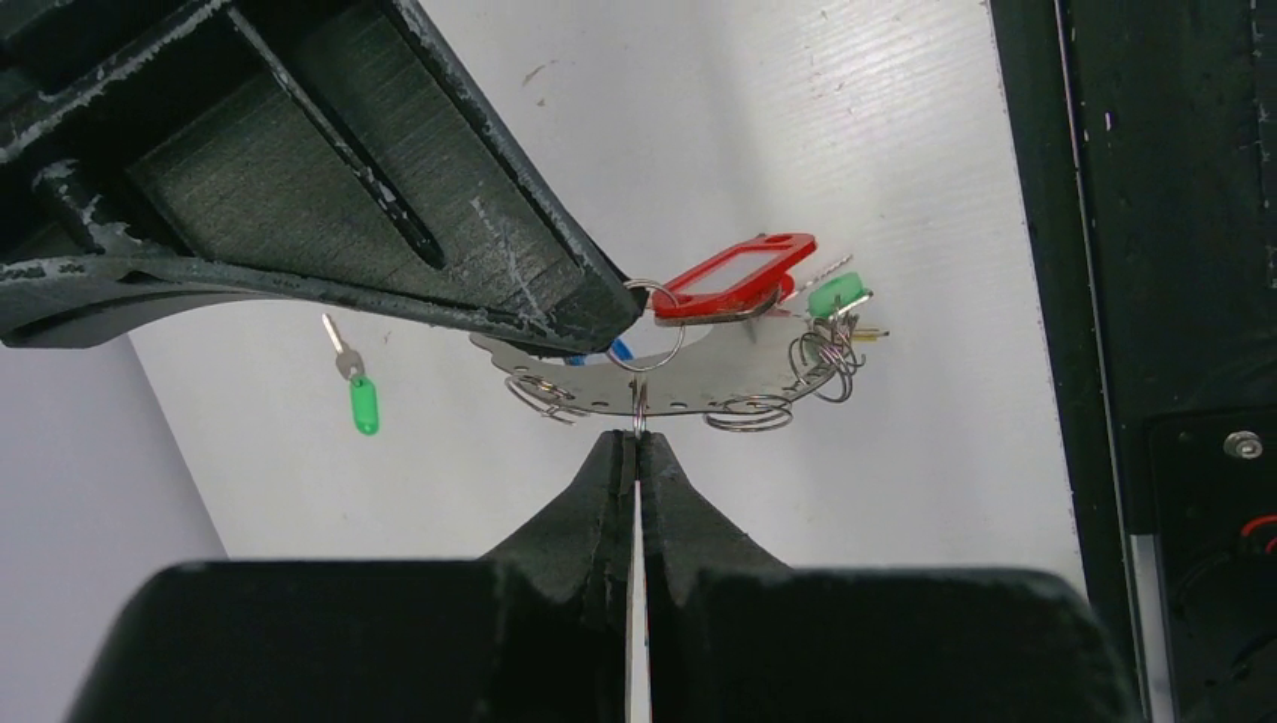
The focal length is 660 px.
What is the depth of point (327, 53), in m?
0.114
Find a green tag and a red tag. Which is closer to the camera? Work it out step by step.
Green tag: pixel (360, 384), depth ≈ 49.5 cm
Red tag: pixel (738, 271), depth ≈ 36.0 cm
Compare the depths: 36.0 < 49.5
Answer: red tag
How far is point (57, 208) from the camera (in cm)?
10.6
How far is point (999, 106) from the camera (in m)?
0.301
